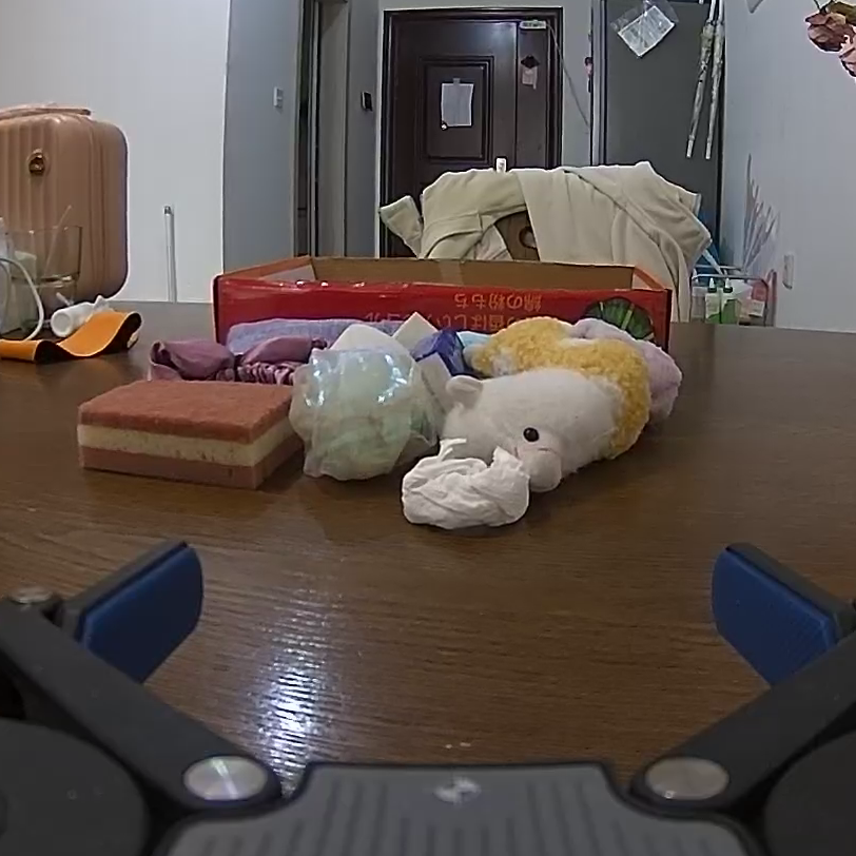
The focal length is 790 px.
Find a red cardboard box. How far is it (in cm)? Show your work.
Location: (443, 298)
Endpoints: (213, 298), (669, 300)
Span in the image = √((669 - 213)² + (300 - 298)²) = 456 px
Physical span ≈ 32.6 cm
Distance from the camera = focal length · physical span / span in the image = 790 · 32.6 / 456 = 56.5 cm
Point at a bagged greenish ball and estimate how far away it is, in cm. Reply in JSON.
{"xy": [363, 415], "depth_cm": 34.3}
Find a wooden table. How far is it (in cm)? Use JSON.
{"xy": [825, 447], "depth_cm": 41.2}
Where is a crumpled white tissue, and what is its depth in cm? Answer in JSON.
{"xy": [466, 489], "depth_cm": 30.4}
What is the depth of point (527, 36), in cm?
471.9
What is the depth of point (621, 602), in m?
0.252
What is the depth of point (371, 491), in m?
0.348
